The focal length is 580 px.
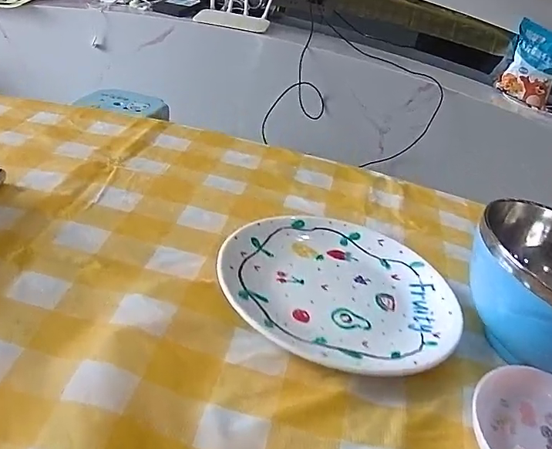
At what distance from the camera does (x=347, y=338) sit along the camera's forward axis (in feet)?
0.993

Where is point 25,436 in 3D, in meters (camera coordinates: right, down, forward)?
(-0.105, 0.083, 0.211)

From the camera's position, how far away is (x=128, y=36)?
1.497 meters

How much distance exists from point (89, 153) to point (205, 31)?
1.123 m

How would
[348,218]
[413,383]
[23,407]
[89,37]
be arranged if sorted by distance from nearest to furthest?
[23,407], [413,383], [348,218], [89,37]

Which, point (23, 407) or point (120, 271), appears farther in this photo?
point (120, 271)

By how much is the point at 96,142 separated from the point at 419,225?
0.896 feet

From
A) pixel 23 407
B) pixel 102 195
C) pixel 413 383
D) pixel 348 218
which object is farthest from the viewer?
pixel 348 218

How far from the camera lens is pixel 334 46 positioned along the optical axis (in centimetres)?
149.9

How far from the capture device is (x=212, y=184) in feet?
1.436

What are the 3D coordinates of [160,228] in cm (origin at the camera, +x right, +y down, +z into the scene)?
(-7.4, 0.1, 36.9)

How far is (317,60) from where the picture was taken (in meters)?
1.469

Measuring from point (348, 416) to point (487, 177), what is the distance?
1408 mm

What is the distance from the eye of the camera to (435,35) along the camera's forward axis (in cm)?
165.9

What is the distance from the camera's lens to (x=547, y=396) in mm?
292

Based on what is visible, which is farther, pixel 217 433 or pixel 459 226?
pixel 459 226

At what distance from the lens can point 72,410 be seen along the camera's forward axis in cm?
22.7

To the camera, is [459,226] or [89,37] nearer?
[459,226]

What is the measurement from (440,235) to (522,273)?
16.6cm

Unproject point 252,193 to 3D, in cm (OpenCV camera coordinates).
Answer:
(-1.8, -2.4, 43.9)

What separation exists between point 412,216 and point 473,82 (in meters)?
1.282

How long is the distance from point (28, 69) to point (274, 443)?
1611 mm

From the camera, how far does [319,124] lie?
154.2cm
